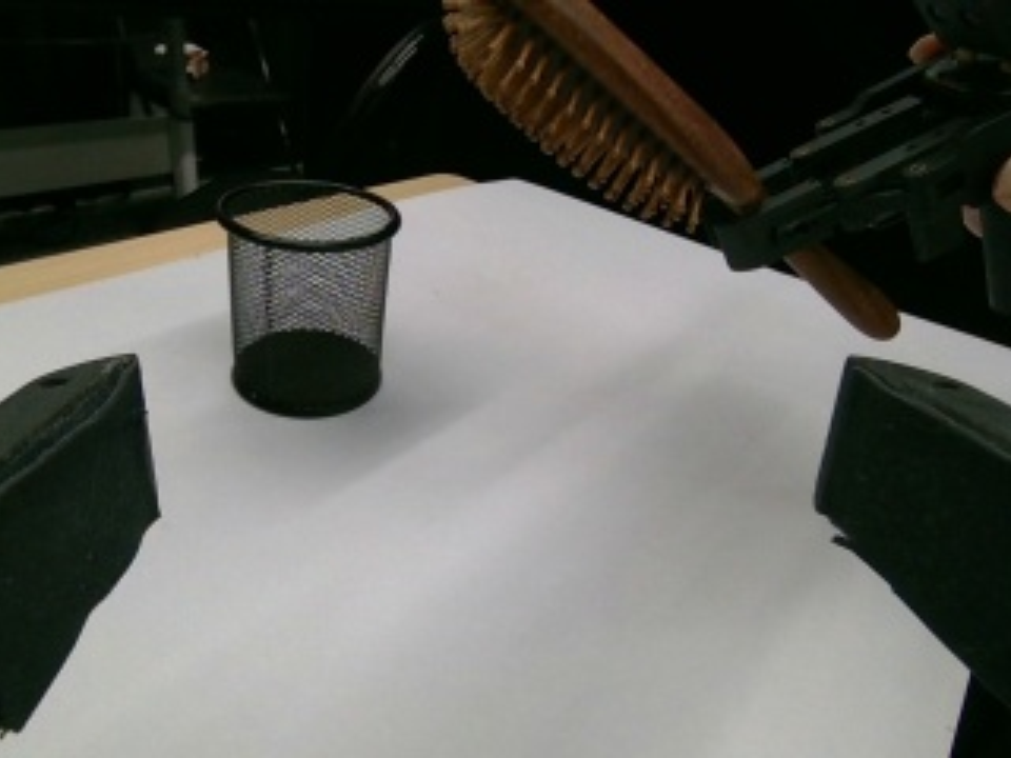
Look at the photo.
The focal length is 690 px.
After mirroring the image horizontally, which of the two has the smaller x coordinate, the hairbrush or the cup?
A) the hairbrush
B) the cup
A

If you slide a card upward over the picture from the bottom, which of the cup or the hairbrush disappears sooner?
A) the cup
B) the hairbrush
A

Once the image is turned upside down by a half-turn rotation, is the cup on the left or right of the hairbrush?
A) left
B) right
B

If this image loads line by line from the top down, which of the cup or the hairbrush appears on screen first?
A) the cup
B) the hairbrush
B

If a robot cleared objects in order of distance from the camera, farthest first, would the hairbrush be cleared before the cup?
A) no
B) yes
A

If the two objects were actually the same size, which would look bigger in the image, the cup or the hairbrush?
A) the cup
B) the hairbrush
B

